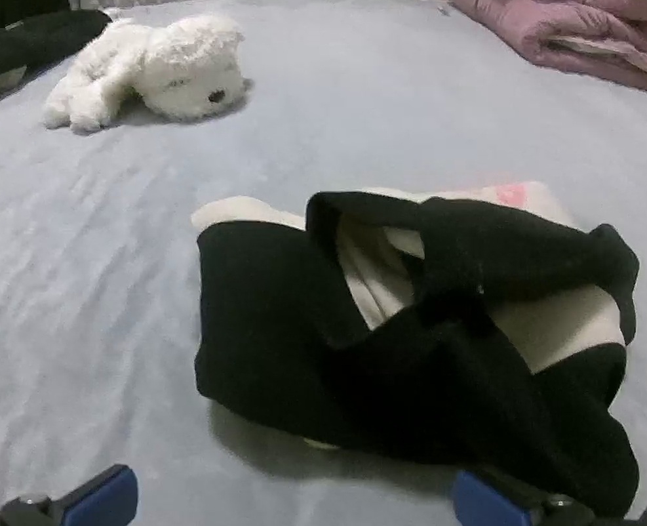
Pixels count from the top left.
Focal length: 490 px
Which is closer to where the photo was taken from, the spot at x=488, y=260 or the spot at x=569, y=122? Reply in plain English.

The spot at x=488, y=260 is closer.

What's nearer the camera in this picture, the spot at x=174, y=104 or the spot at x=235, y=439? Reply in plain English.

The spot at x=235, y=439 is closest.

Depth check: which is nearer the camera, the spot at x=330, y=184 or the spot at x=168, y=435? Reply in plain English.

Should be the spot at x=168, y=435.

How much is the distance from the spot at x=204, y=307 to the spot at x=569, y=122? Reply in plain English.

It's about 62.9 cm.

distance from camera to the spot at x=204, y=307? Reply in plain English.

Maybe 24.0 cm.

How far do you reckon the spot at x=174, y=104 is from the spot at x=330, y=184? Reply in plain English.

Around 21.9 cm, point to point.

